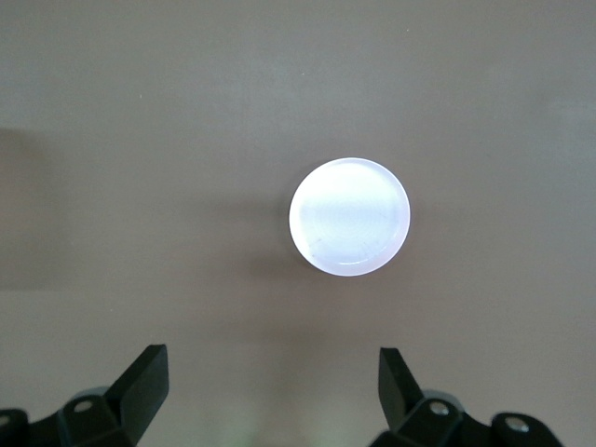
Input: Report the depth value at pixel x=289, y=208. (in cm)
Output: 56.6 centimeters.
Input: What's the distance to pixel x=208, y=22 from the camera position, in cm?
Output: 51.0 centimeters.
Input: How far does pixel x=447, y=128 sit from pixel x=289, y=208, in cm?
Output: 26.9 centimeters.
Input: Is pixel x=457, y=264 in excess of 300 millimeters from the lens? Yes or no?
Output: Yes.
